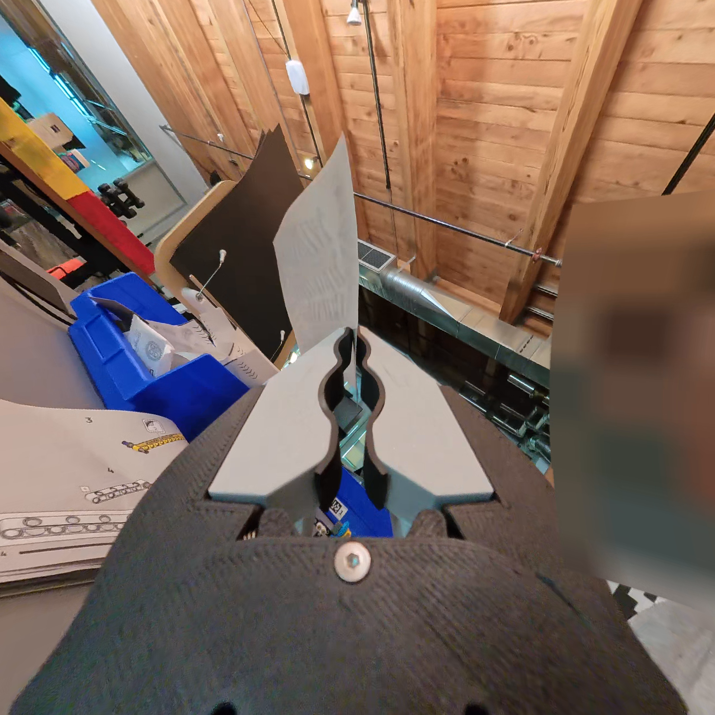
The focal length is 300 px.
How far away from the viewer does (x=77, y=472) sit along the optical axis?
180 mm

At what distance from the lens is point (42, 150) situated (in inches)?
44.97

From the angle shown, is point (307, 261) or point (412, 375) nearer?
point (412, 375)

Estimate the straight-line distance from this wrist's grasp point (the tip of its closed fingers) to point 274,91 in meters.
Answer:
4.978

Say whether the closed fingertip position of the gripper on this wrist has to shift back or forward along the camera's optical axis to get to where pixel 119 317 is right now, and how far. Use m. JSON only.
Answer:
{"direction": "forward", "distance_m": 0.212}

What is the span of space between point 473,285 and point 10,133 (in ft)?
12.720

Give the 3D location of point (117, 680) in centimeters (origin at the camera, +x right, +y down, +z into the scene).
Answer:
(-3.1, 4.2, 3.9)

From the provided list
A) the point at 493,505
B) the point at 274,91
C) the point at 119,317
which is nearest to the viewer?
the point at 493,505

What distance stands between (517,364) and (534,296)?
2.937 ft

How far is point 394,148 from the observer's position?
320.3cm

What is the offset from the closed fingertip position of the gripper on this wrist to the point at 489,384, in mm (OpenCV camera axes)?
(2046, 428, 4510)

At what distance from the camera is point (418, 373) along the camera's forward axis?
101 mm

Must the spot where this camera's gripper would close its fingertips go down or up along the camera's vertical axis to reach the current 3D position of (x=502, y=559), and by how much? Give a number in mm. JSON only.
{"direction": "down", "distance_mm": 49}

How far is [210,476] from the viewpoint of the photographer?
6.8 centimetres

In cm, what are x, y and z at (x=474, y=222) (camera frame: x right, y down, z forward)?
(123.3, -141.8, 315.9)

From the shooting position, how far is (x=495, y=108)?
2.297 m

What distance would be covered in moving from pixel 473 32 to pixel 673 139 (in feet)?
4.825

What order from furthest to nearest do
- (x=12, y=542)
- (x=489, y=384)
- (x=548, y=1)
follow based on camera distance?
(x=489, y=384)
(x=548, y=1)
(x=12, y=542)

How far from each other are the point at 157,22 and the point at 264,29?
209.1 centimetres

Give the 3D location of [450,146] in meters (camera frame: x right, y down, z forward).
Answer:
(0.854, -1.939, 2.757)

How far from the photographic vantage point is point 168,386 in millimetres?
280

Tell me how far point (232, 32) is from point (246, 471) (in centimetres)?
514.6

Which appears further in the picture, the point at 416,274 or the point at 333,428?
the point at 416,274

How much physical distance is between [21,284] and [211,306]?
212 mm

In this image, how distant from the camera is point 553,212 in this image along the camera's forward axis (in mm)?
2328

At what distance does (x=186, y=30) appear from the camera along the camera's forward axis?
383.3 centimetres
